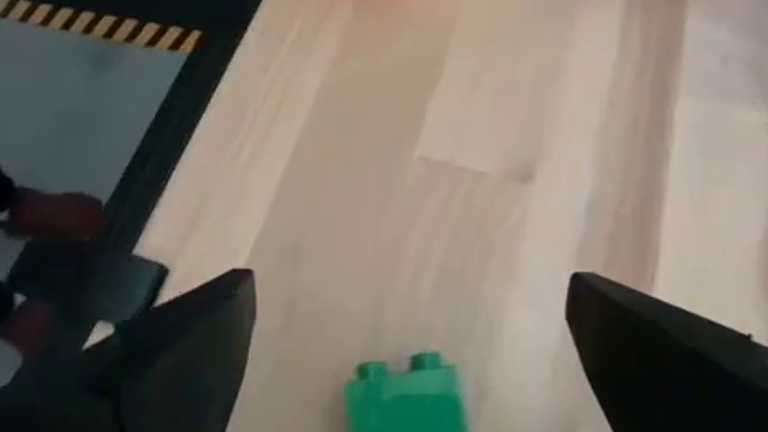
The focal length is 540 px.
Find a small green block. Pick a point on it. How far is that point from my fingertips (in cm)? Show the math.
Where the fingertips would meet: at (423, 288), depth ≈ 10.9 cm
Small green block: at (404, 404), depth ≈ 14.4 cm
Ahead = object depth - fingertip depth = 14.4 - 10.9 = 3.5 cm
Right of the fingertips ≈ -0.2 cm
Down from the fingertips ≈ 3.7 cm
Straight-line distance = √(ahead² + right² + down²) = √(3.5² + (-0.2)² + 3.7²) = 5.1 cm
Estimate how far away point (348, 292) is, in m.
0.189
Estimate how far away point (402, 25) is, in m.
0.236
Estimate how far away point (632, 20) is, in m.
0.228
